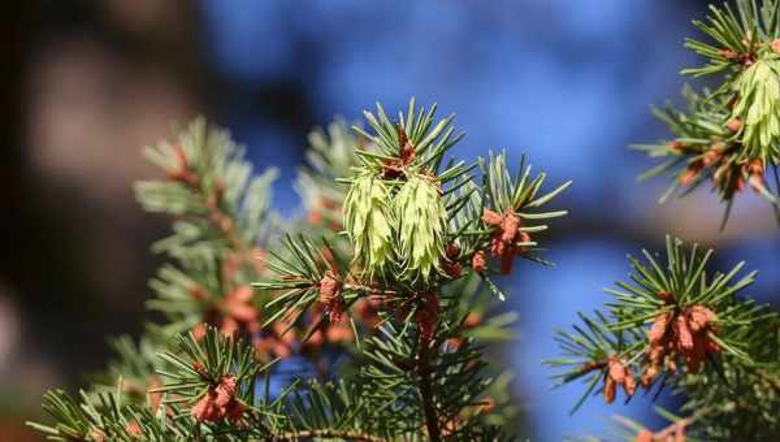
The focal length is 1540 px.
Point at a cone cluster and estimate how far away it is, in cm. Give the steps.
Pixel: (680, 341)
Edges: (641, 378), (710, 310)
Size in pixels = √((710 − 641)² + (378 − 310)²) = 97 px
Actual size ≈ 3.9 cm
Depth = focal length × actual size / size in pixels = 1540 × 3.9 / 97 = 61.9 cm
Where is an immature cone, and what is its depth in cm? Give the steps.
Pixel: (420, 226)
Edges: (420, 176), (424, 280)
Size in pixels = √((424 − 420)² + (280 − 176)²) = 104 px
Actual size ≈ 3.9 cm
Depth = focal length × actual size / size in pixels = 1540 × 3.9 / 104 = 57.8 cm
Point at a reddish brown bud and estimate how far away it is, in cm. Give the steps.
Pixel: (217, 402)
Edges: (198, 420), (235, 385)
Size in pixels = √((235 − 198)² + (420 − 385)²) = 51 px
Actual size ≈ 2.0 cm
Depth = focal length × actual size / size in pixels = 1540 × 2.0 / 51 = 60.4 cm
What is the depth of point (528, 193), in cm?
60.7
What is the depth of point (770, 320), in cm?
65.1
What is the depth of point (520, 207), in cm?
61.1
